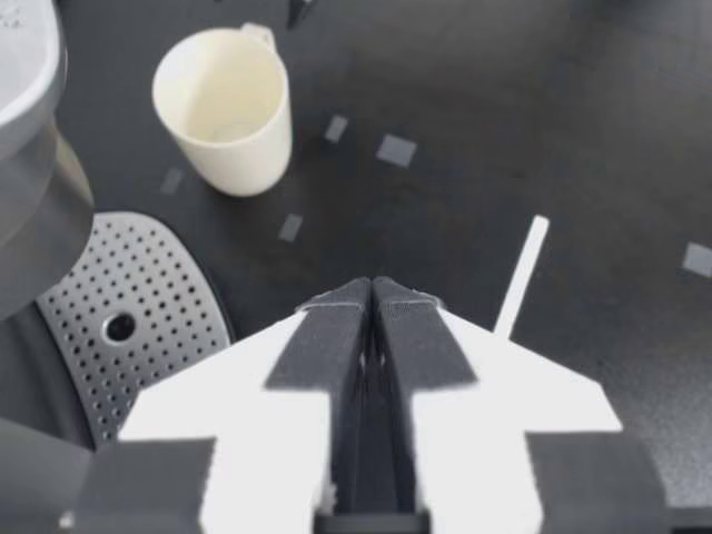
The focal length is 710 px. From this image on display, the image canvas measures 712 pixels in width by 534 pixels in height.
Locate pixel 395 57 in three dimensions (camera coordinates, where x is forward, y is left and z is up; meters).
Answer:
(0.506, -0.012, 0.147)

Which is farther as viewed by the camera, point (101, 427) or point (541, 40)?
point (541, 40)

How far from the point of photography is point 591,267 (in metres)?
0.454

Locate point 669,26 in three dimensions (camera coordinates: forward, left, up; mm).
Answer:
(512, -210, 171)

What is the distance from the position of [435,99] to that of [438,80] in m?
0.016

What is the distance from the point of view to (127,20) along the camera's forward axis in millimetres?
518

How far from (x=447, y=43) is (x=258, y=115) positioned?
0.481ft

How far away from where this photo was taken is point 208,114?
0.466 metres

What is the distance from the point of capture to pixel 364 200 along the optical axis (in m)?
0.470

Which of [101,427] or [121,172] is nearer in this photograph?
[101,427]

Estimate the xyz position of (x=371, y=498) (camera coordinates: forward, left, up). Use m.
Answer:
(0.399, 0.004, -0.133)

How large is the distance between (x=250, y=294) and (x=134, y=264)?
7.3cm

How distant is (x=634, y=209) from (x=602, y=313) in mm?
76

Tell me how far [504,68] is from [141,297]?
0.290 metres

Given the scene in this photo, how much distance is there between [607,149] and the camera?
0.481m

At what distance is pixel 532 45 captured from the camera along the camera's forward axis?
508mm

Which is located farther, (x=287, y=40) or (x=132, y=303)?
(x=287, y=40)

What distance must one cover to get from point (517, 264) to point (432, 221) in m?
0.062

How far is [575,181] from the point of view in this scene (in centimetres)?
47.4

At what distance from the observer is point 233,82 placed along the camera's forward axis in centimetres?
45.3

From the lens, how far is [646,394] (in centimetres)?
42.8
